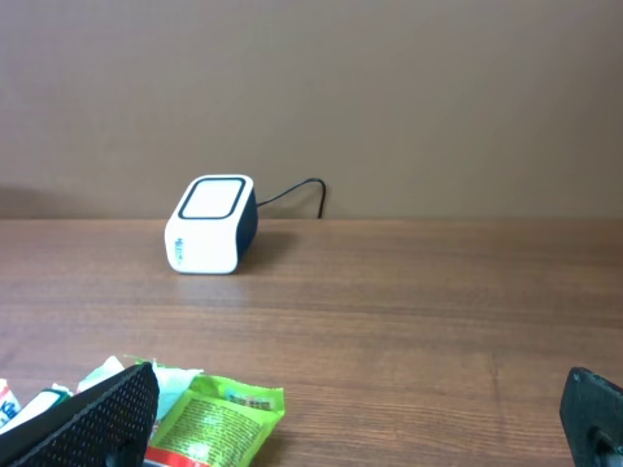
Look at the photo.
- For the green plastic packet, give the up-or-down offset from the gripper's boresight in the wrist image. I need it in centimetres.
- 14.8 cm down
- With 27 cm more along my pointing direction, would I still be short of the green plastic packet?
- no
- Which way should I jog the tool to line it up with the green plastic packet, left or right?
- left
